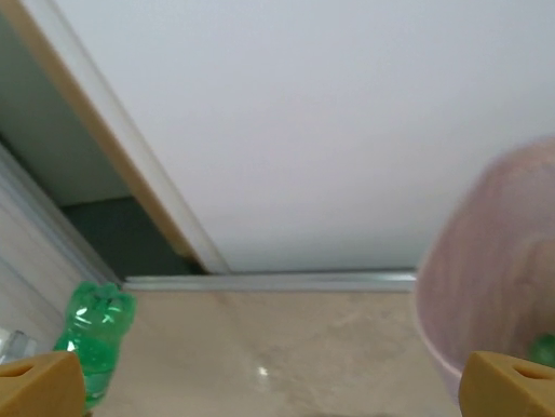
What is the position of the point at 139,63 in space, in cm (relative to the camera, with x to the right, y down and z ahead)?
(-22.2, -23.3, 68.2)

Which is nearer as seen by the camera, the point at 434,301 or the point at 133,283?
the point at 434,301

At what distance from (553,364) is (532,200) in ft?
0.493

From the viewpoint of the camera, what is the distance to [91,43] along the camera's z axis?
688mm

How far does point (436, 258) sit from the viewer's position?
31.7cm

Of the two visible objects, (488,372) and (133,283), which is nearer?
(488,372)

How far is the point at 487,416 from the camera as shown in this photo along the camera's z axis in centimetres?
8.3

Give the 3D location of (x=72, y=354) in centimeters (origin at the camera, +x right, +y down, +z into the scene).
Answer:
(-4.4, 3.1, 8.9)

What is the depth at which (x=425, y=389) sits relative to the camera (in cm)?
54.1

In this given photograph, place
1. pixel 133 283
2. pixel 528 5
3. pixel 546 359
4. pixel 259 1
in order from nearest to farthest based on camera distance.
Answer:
pixel 546 359, pixel 528 5, pixel 259 1, pixel 133 283

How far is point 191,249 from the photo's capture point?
3.173 ft

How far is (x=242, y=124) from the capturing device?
69.3 cm

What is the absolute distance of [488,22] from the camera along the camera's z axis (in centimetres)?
48.1

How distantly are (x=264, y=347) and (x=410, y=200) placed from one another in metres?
0.338

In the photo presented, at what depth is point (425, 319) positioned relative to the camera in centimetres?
28.6

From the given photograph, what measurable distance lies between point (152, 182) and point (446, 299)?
671mm

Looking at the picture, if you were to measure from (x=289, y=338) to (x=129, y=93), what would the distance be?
1.634 feet

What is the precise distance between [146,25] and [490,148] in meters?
0.521

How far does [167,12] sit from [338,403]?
0.594m

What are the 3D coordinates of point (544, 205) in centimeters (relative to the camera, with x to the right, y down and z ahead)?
(23.9, -0.2, 38.3)

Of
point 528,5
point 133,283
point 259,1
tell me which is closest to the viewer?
point 528,5

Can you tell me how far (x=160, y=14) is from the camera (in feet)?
1.999

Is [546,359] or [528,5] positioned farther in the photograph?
[528,5]
